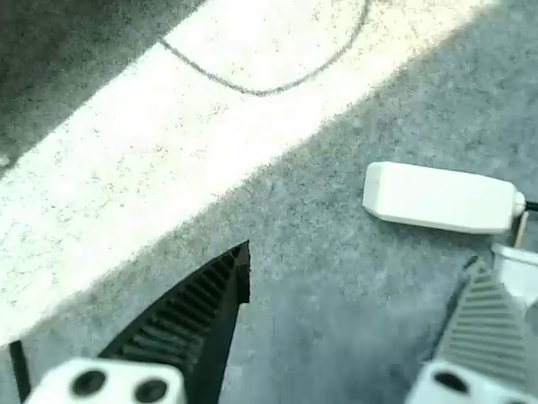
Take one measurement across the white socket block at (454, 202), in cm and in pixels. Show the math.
Actual size ~ 6.9 cm
Opposite edges: (364, 184), (526, 217)
Apparent size = sqrt((526 - 364)**2 + (217 - 184)**2) = 165 px
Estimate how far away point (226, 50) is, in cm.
17.9
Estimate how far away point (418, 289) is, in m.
0.162
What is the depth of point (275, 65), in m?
0.175
